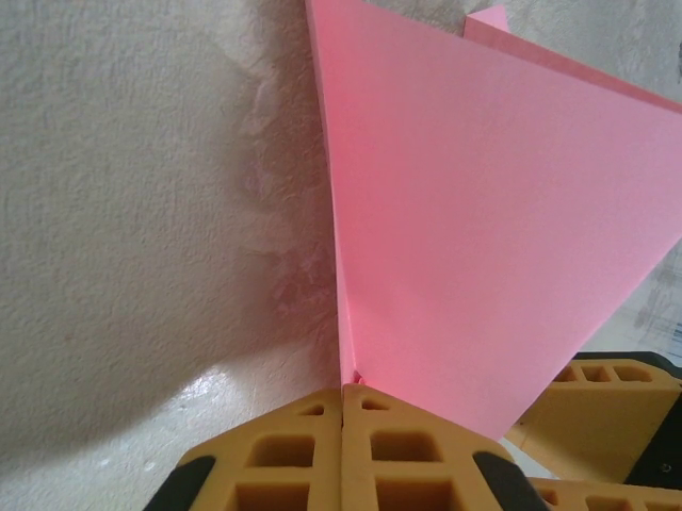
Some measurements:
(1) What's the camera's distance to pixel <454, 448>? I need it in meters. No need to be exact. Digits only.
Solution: 0.06
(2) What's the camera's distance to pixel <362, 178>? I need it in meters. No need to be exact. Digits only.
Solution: 0.11
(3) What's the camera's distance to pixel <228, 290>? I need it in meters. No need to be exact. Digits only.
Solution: 0.10
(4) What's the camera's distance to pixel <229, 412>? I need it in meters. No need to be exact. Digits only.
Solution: 0.10
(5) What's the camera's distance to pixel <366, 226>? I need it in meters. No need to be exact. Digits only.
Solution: 0.11
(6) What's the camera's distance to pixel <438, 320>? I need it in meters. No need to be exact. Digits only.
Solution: 0.13
